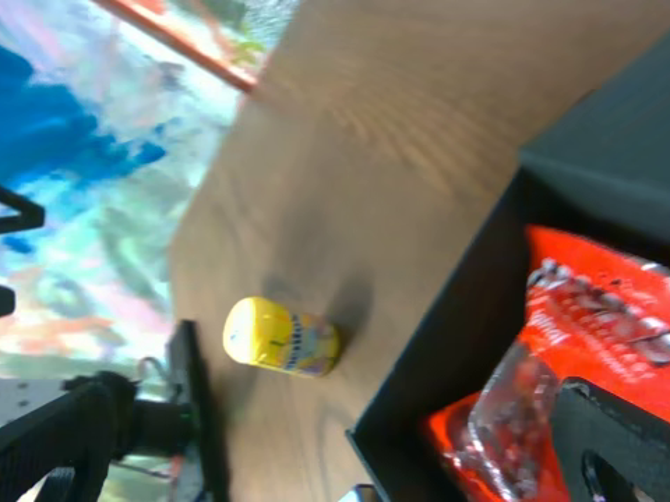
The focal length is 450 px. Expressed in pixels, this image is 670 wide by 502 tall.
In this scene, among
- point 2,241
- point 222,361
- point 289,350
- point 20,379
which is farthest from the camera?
point 2,241

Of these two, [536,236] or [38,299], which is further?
[38,299]

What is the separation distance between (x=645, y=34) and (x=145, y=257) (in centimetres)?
99.7

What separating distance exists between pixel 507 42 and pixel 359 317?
0.270 meters

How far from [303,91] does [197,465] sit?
0.531 m

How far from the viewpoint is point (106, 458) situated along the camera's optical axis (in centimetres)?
9.4

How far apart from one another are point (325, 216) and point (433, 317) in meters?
0.289

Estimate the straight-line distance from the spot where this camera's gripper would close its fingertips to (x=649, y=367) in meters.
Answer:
0.153

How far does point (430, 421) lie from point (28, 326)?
41.74 inches

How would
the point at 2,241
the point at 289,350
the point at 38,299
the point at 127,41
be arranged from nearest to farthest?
the point at 289,350, the point at 127,41, the point at 2,241, the point at 38,299

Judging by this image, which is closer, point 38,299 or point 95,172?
point 95,172

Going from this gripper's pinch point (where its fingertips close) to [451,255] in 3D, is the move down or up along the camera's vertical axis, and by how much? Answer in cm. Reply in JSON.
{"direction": "up", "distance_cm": 3.1}

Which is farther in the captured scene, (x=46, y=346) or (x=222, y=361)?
(x=46, y=346)

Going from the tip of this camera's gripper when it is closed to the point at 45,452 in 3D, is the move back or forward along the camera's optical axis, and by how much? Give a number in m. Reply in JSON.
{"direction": "back", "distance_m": 0.021}

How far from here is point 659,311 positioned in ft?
0.614

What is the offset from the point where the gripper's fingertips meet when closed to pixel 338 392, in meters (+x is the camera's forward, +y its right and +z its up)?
(0.303, 0.005, -0.090)

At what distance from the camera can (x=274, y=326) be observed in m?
0.375

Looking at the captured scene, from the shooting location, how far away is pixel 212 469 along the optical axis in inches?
19.49

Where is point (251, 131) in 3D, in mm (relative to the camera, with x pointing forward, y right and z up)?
(820, -150, 217)

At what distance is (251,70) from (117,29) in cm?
25.4

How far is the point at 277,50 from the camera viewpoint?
87.4 centimetres

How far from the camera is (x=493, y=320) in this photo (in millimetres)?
268

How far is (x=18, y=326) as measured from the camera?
1002 millimetres

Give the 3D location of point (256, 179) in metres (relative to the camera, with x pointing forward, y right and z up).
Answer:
(0.724, -0.126, 0.115)

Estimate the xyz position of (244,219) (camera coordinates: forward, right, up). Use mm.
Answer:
(702, -139, 49)

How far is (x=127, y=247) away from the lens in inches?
39.92

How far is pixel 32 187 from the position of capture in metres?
0.879
